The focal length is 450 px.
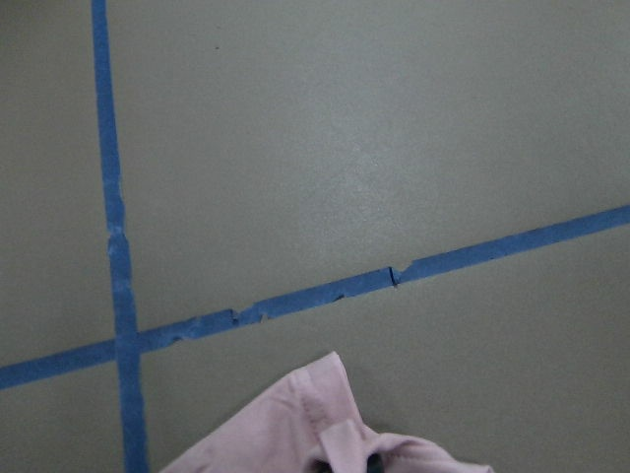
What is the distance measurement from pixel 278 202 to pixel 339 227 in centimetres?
3.5

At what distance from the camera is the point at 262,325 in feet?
0.67

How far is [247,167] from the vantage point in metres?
0.25

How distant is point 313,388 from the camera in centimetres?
18.9

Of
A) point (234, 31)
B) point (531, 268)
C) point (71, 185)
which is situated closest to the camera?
point (531, 268)

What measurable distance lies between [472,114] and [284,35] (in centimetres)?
13.3

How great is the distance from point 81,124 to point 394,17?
0.707ft

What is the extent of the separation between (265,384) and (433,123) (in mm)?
174

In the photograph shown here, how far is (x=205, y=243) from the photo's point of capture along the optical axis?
22.6 cm

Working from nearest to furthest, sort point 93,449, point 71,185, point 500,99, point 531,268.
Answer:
point 93,449
point 531,268
point 71,185
point 500,99

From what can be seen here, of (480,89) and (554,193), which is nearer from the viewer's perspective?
(554,193)

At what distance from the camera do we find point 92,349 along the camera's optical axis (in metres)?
0.20

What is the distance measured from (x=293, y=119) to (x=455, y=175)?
9.8 cm

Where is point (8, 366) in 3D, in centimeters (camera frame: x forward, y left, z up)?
(19.5, 13.3, -5.6)

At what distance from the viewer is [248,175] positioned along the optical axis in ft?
0.81

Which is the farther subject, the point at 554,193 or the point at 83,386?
the point at 554,193

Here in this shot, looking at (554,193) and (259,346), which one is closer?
(259,346)

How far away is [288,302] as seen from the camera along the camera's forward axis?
0.21 metres

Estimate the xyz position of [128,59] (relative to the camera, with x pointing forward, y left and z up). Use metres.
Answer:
(0.292, 0.121, 0.113)

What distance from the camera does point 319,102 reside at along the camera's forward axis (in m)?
0.27

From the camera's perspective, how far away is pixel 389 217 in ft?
0.77

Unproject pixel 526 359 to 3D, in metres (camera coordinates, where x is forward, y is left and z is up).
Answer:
(0.199, -0.092, -0.054)
